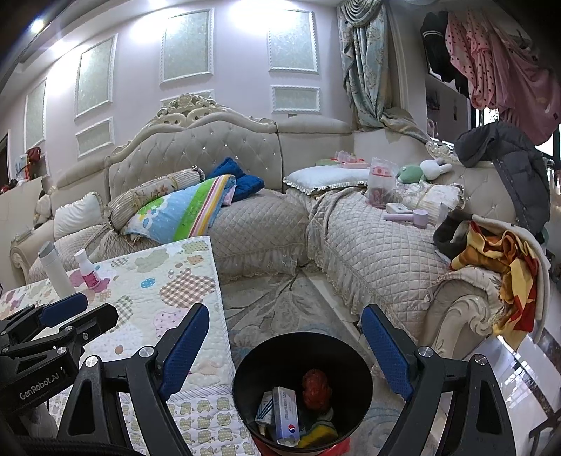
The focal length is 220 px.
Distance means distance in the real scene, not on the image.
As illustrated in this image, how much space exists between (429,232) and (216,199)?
3.510 ft

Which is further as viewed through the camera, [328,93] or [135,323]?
[328,93]

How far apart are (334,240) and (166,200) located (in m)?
0.92

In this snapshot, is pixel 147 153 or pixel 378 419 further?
pixel 147 153

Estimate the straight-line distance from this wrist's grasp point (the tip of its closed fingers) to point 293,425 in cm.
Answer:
31.8

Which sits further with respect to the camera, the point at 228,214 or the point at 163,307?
the point at 228,214

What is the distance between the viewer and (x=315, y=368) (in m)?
0.37

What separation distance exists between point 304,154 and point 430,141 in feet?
3.42

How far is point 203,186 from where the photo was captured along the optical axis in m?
1.14

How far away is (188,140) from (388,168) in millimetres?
1375

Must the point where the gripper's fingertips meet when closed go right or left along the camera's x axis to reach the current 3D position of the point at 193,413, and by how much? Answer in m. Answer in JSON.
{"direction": "left", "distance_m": 0.114}

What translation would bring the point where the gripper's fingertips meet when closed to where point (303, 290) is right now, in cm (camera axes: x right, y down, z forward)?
(11.6, 18.7, 102.6)

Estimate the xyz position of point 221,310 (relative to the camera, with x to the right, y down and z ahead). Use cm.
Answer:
(-11.3, 11.5, 38.6)

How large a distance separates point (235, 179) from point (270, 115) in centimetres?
78.4

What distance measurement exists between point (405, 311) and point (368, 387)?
1.321ft

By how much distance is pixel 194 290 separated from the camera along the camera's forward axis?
422 millimetres

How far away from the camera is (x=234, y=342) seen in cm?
86.9

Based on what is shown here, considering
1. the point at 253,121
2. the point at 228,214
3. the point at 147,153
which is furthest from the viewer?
the point at 253,121

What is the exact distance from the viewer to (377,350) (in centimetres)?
9.2

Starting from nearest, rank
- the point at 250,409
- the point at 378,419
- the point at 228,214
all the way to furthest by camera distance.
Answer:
the point at 250,409
the point at 378,419
the point at 228,214

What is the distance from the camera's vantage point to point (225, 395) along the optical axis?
23.2 cm

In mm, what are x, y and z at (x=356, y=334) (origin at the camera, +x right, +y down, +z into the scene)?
(329, 373, 867)

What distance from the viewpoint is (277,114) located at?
1672mm

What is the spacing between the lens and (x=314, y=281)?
3.988ft

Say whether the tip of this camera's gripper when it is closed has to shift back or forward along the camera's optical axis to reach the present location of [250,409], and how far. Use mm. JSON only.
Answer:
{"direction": "forward", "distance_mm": 184}

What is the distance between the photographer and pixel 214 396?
226 mm

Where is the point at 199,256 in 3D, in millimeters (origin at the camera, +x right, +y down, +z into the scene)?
(-219, 20, 546)
